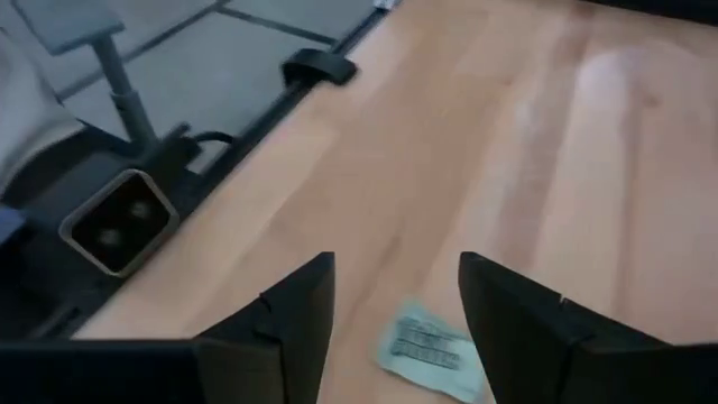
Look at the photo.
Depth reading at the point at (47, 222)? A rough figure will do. 152 millimeters
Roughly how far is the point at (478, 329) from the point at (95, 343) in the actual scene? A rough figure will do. 82 millimeters
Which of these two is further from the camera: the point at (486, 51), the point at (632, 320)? the point at (486, 51)
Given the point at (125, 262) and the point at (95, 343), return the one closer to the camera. the point at (95, 343)
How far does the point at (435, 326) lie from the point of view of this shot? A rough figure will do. 174 millimeters
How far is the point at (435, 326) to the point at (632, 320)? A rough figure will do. 97 millimeters
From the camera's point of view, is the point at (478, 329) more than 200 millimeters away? no
